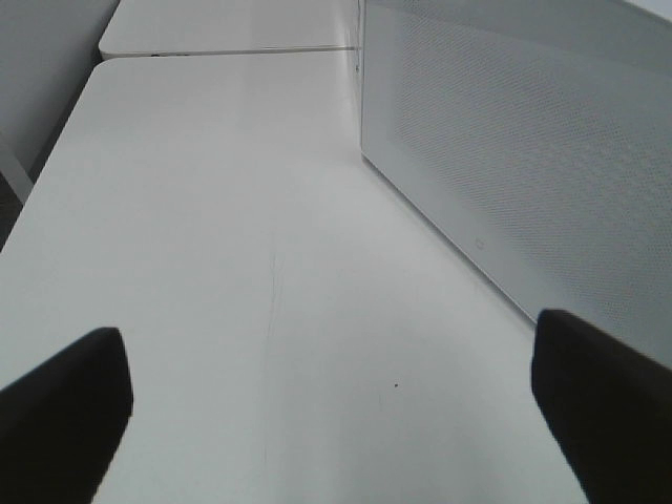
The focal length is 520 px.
**Relative to the camera, is the spot at (578, 441) farther off than the bench seen at (231, 210)?
A. No
B. Yes**
A. No

**How far off is the spot at (564, 50) from whoever took this picture?
A. 276 mm
B. 533 mm**
A. 276 mm

**I want to know how far the spot at (663, 277) is from the camera.
A. 600 mm
B. 277 mm
C. 2816 mm
D. 1300 mm**
B. 277 mm

